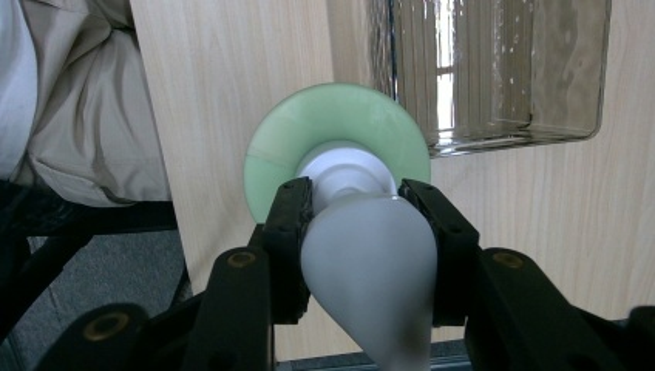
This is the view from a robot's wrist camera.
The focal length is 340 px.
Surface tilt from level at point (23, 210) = 80°
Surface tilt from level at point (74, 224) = 65°
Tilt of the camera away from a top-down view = 14°
